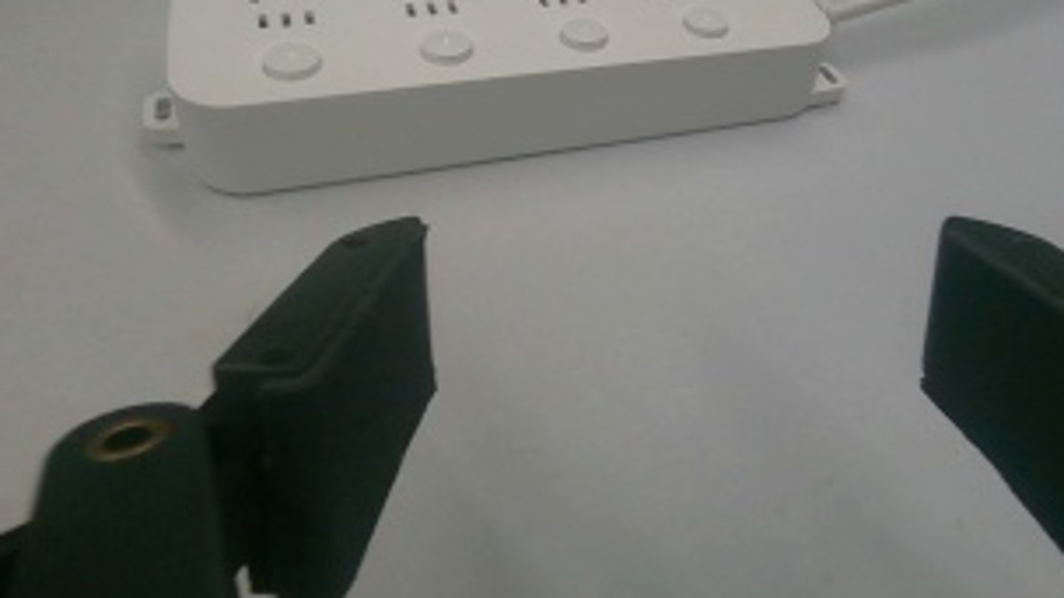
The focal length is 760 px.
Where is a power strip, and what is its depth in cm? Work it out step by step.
Pixel: (386, 68)
Endpoints: (170, 89), (822, 39)
Apparent size = sqrt((822 - 170)^2 + (89 - 39)^2) = 654 px
Actual size: about 19.3 cm
Depth = focal length * actual size / apparent size = 760 * 19.3 / 654 = 22.4 cm
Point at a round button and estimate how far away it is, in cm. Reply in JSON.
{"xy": [292, 61], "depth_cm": 20.5}
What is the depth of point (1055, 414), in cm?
7.9
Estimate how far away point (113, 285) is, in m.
0.186
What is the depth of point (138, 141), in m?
0.223
